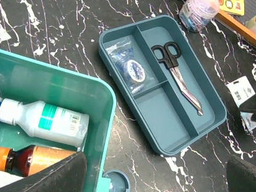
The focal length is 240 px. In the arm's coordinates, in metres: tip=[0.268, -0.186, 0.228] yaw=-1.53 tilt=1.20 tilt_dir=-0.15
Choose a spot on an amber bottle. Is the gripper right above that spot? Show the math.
Amber bottle: at (25, 158)
Going straight down, the gripper lands at: (109, 174)
Gap right in the image ≈ -0.078 m
Gap up in the image ≈ 0.019 m
Image right, in the arm's axes = (cos(yaw), sin(yaw)) = (cos(-1.53), sin(-1.53)) = (0.041, -0.999)
Image up, in the arm's axes = (-sin(yaw), cos(yaw)) = (0.999, 0.041)
Move = gap right * image right + gap up * image up = -0.078 * (0.041, -0.999) + 0.019 * (0.999, 0.041) = (0.016, 0.079) m
Goal = tip + move = (0.268, -0.186) + (0.016, 0.079) = (0.284, -0.107) m
Distance to move = sqrt(0.016^2 + 0.079^2) = 0.081 m
Lined up (within 0.02 m)? 0.081 >= 0.02, so no
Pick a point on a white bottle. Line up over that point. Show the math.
White bottle: at (41, 120)
Going straight down, the gripper lands at: (109, 174)
Gap right in the image ≈ -0.068 m
Gap up in the image ≈ 0.066 m
Image right, in the arm's axes = (cos(yaw), sin(yaw)) = (cos(-1.53), sin(-1.53)) = (0.041, -0.999)
Image up, in the arm's axes = (-sin(yaw), cos(yaw)) = (0.999, 0.041)
Move = gap right * image right + gap up * image up = -0.068 * (0.041, -0.999) + 0.066 * (0.999, 0.041) = (0.063, 0.071) m
Goal = tip + move = (0.268, -0.186) + (0.063, 0.071) = (0.331, -0.115) m
Distance to move = sqrt(0.063^2 + 0.071^2) = 0.095 m
Lined up already (within 0.02 m)? 0.095 >= 0.02, so no
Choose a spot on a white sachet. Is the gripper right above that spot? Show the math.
White sachet: at (241, 93)
Going straight down, the gripper lands at: (109, 174)
Gap right in the image ≈ 0.288 m
Gap up in the image ≈ 0.185 m
Image right, in the arm's axes = (cos(yaw), sin(yaw)) = (cos(-1.53), sin(-1.53)) = (0.041, -0.999)
Image up, in the arm's axes = (-sin(yaw), cos(yaw)) = (0.999, 0.041)
Move = gap right * image right + gap up * image up = 0.288 * (0.041, -0.999) + 0.185 * (0.999, 0.041) = (0.197, -0.280) m
Goal = tip + move = (0.268, -0.186) + (0.197, -0.280) = (0.465, -0.466) m
Distance to move = sqrt(0.197^2 + (-0.280)^2) = 0.342 m
Lined up (within 0.02 m)? 0.342 >= 0.02, so no
